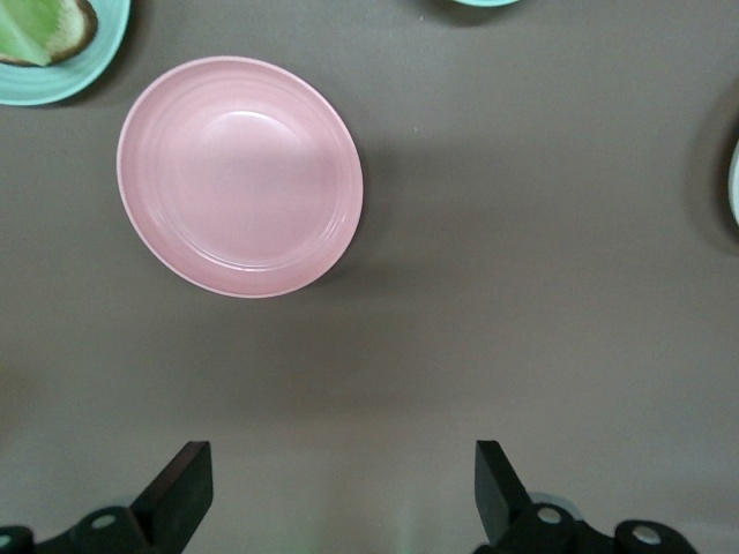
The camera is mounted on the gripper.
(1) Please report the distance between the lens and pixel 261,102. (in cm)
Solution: 35.7
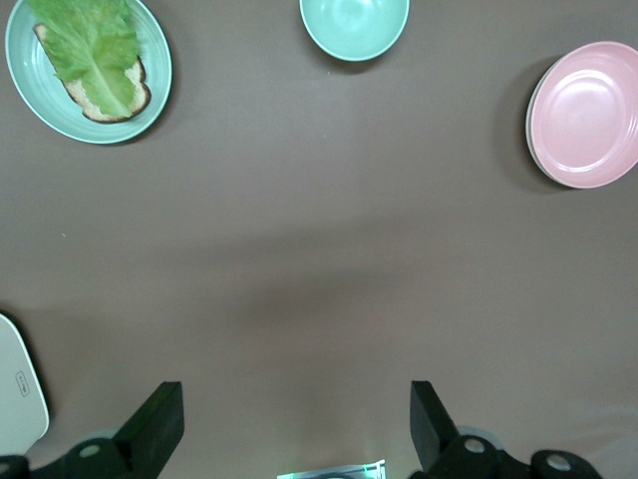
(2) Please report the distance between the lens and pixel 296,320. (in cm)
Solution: 61.3
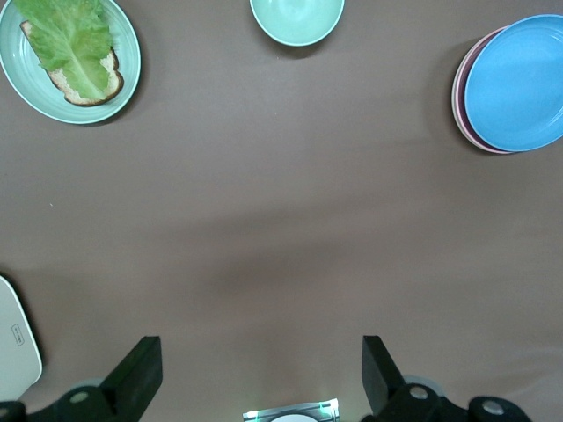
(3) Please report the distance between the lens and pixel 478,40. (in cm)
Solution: 55.1
